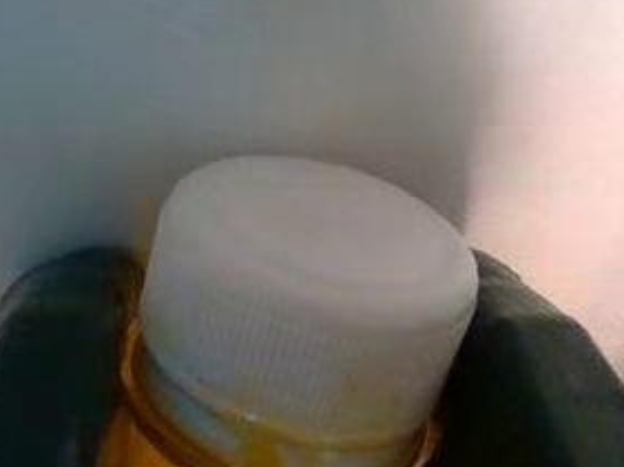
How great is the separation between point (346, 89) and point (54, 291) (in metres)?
0.034

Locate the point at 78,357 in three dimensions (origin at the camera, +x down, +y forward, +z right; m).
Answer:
(0.010, 0.071, -0.019)

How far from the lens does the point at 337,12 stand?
3.28 inches

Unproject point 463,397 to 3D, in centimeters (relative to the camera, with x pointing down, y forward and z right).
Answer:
(1.4, 7.9, 1.3)

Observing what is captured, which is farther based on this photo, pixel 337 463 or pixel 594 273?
pixel 594 273

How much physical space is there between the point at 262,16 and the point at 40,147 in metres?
0.025

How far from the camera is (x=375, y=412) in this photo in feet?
0.249

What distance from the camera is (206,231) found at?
75 millimetres

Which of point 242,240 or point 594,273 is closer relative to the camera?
point 242,240

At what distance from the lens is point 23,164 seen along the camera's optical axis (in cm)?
8.5

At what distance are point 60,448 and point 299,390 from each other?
0.065 ft

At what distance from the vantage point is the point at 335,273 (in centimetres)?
7.3

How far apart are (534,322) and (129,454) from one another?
0.036 meters

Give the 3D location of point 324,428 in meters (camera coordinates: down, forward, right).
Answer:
(0.016, 0.075, 0.001)

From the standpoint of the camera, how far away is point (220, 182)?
80mm

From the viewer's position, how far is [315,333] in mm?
71

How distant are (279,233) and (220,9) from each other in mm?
22

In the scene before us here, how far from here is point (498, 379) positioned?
73 millimetres

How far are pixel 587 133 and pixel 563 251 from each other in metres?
0.016

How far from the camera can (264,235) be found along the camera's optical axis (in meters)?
0.075
